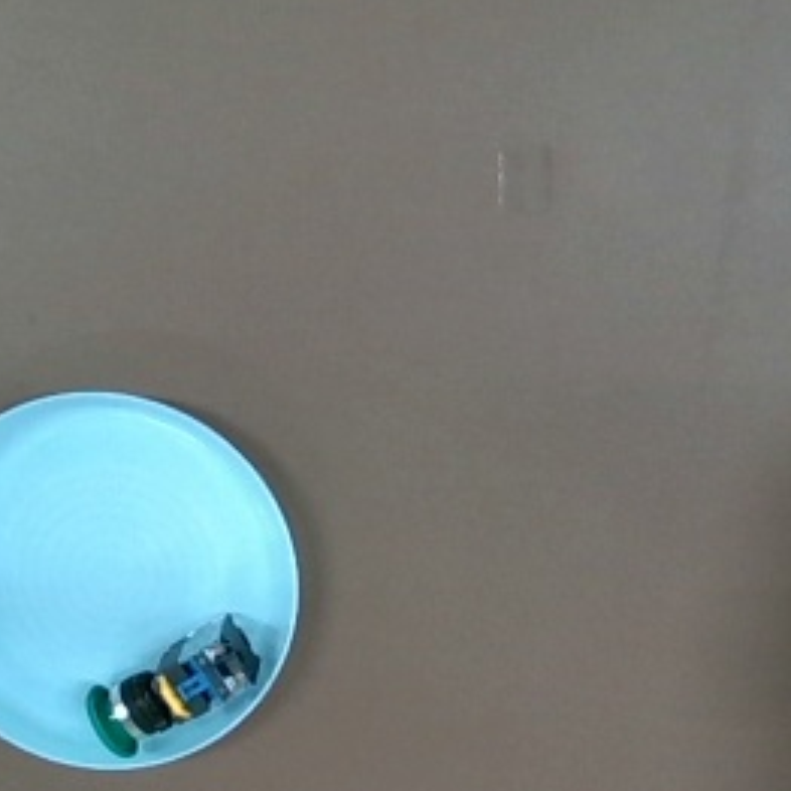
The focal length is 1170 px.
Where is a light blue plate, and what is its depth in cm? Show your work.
Position in the image: (95, 526)
Edge pixels: (102, 393), (102, 768)
Size in pixels = 768 - 393 = 375 px
Physical size ≈ 18.4 cm
Depth = focal length * physical size / size in pixels = 1170 * 18.4 / 375 = 57.4 cm
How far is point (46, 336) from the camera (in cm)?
54.9
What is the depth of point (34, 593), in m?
0.576
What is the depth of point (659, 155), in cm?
53.1
